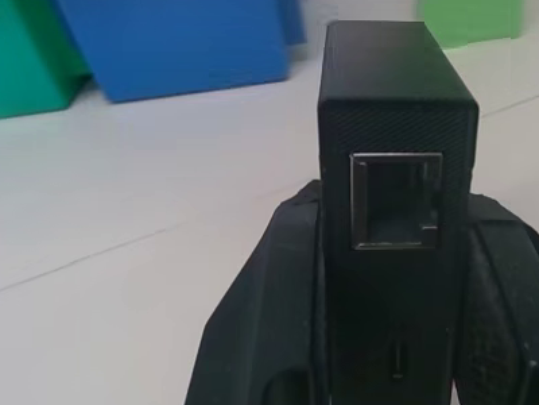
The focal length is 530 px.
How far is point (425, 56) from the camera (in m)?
0.083
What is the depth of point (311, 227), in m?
0.074
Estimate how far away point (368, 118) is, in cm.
6.7
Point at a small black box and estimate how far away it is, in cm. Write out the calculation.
Position in the image: (396, 111)
Edges: (324, 225), (465, 225)
Size in the image = 465 - 324 = 141 px
Real size ≈ 1.9 cm
Distance = focal length · real size / size in the image = 530 · 1.9 / 141 = 7.1 cm
